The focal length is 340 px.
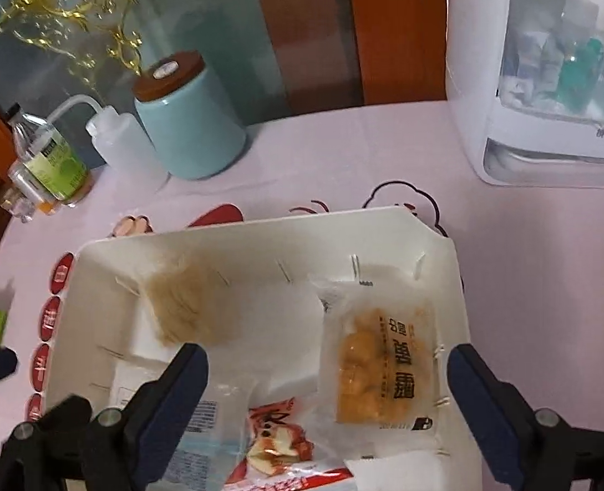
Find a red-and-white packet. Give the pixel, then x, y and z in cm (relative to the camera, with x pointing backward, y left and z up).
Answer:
[282,460], at (-16.5, 1.3, -12.2)

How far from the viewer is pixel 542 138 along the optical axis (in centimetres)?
21.9

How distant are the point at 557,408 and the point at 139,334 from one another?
38.8 cm

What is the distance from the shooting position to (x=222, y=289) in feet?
1.012

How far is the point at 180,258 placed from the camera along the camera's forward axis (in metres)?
0.281

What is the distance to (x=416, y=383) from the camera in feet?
0.637

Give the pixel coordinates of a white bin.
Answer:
(460,310)

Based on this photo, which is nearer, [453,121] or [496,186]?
[496,186]

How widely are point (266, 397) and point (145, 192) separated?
31.0cm

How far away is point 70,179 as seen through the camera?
0.426 meters

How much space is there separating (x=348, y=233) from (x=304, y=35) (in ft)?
0.967

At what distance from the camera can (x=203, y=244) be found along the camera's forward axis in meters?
0.261

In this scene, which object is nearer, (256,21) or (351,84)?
(256,21)

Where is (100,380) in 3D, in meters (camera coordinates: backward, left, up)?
(-0.261, 0.193, -0.124)

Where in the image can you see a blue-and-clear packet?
[193, 449]

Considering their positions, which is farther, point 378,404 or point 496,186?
point 496,186

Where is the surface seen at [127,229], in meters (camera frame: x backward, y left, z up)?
(-0.395, 0.225, 0.022)

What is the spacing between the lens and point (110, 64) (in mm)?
380

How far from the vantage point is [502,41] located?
173 millimetres

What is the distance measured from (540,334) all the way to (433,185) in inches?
7.11
